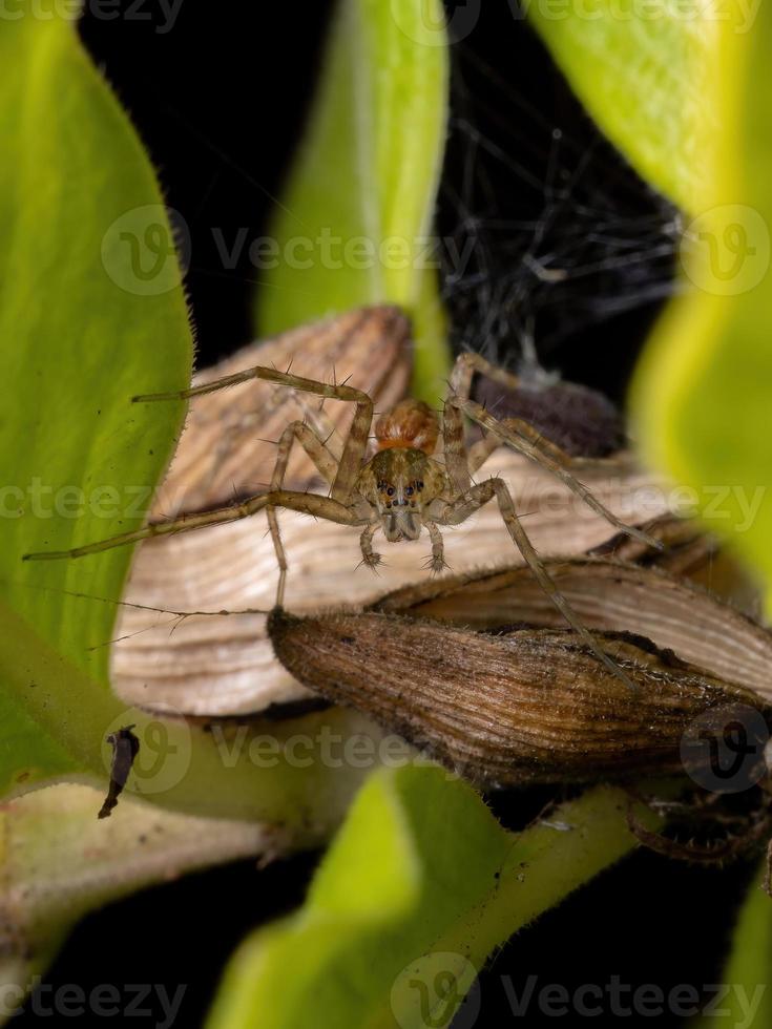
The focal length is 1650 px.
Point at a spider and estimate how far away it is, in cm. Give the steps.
Pixel: (392, 475)
Edges: (29, 553), (660, 543)
Span in the image = √((660 − 29)² + (553 − 543)²) = 631 px
Real span ≈ 2.3 cm
Depth = focal length × real span ÷ span in the image = 1650 × 2.3 ÷ 631 = 6.0 cm
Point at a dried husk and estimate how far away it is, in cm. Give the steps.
Pixel: (311, 547)
Edges: (122, 610), (626, 455)
Span in the image = √((626 − 122)² + (610 − 455)²) = 527 px
Real span ≈ 1.7 cm
Depth = focal length × real span ÷ span in the image = 1650 × 1.7 ÷ 527 = 5.3 cm
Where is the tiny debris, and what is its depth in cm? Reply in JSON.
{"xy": [120, 765], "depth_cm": 4.4}
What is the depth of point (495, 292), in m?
0.09
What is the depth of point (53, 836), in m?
0.05
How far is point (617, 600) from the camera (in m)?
0.05
